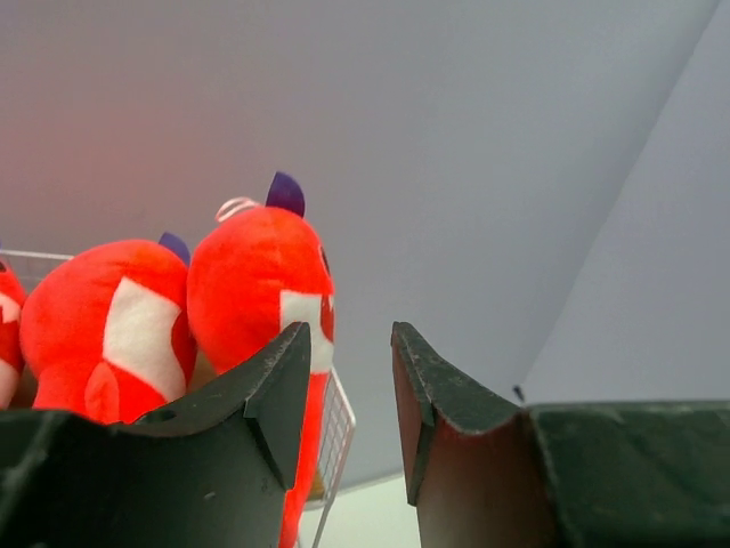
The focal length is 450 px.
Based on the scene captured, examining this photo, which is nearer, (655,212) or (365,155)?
(365,155)

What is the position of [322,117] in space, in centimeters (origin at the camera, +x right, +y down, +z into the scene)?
(-4.6, -16.5, 45.0)

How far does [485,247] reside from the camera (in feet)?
2.113

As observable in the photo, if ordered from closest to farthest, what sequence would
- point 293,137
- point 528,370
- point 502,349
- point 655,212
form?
point 293,137
point 655,212
point 502,349
point 528,370

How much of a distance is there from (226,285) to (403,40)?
33.0cm

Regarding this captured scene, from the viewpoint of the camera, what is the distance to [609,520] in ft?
0.097

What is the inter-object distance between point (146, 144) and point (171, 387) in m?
0.229

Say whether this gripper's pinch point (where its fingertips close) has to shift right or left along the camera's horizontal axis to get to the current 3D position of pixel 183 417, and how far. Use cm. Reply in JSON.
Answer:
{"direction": "left", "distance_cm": 2.4}

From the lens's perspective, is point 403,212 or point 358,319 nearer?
point 403,212

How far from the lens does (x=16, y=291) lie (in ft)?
0.894

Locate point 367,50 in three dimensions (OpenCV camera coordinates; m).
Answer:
(0.000, -0.227, 0.439)

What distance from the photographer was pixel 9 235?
373 millimetres

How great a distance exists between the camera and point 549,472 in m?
0.032

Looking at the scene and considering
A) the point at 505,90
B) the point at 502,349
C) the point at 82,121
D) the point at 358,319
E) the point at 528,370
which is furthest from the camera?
the point at 528,370

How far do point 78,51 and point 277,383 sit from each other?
36.8 cm

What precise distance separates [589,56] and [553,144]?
111 mm

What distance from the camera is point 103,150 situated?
1.231 feet

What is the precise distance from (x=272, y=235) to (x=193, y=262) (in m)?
0.057

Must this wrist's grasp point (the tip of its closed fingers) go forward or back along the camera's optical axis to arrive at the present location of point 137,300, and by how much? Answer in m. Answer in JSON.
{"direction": "forward", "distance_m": 0.114}

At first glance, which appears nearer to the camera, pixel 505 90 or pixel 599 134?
pixel 505 90

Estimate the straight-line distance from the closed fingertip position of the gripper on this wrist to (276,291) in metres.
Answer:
0.126

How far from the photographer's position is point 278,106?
426mm

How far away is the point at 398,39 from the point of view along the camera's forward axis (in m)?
0.448

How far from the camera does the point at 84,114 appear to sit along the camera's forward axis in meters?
0.356

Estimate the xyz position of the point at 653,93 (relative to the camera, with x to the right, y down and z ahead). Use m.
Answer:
(0.409, -0.269, 0.634)

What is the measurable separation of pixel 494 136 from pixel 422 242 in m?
0.159

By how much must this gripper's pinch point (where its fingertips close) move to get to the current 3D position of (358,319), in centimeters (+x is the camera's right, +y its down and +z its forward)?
(-0.7, 3.5, 45.0)
